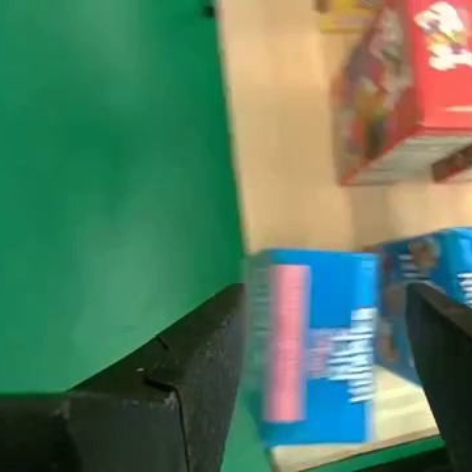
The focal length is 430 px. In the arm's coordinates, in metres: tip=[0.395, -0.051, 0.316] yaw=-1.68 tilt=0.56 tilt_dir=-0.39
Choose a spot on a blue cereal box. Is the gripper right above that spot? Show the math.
Blue cereal box: pixel (312, 287)
Spot straight below the gripper: (301, 307)
Offset right in the picture ≈ 0.004 m
Offset up in the picture ≈ 0.008 m
Picture right, in the arm's axes = (cos(yaw), sin(yaw)) = (cos(-1.68), sin(-1.68)) = (-0.109, -0.994)
Picture up, in the arm's axes = (-sin(yaw), cos(yaw)) = (0.994, -0.109)
Move = offset right × picture right + offset up × picture up = 0.004 × (-0.109, -0.994) + 0.008 × (0.994, -0.109) = (0.008, -0.005) m
New position = tip + move = (0.395, -0.051) + (0.008, -0.005) = (0.403, -0.056) m
Length of the move = √(0.008² + (-0.005)²) = 0.009 m
Lined up (within 0.02 m)? 0.009 < 0.02, so yes
